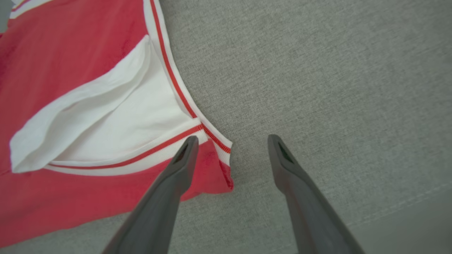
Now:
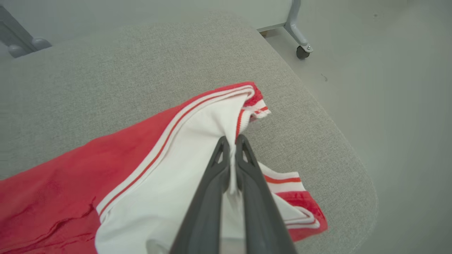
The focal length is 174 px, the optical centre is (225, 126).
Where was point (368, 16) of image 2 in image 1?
out of view
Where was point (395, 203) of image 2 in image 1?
out of view
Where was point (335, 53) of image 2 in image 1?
out of view
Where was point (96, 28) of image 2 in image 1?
out of view
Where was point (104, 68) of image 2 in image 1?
out of view
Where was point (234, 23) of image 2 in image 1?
out of view
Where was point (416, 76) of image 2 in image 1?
out of view
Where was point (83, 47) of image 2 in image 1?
out of view
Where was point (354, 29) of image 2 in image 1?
out of view
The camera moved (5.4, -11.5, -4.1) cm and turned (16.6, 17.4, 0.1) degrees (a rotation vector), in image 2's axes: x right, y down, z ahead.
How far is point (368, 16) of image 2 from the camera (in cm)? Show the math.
Same point in image 1: out of view, so can't triangulate
Depth by eye ≈ 114.3 cm
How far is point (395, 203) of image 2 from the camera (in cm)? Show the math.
Same point in image 1: out of view, so can't triangulate
Depth by eye ≈ 63.1 cm
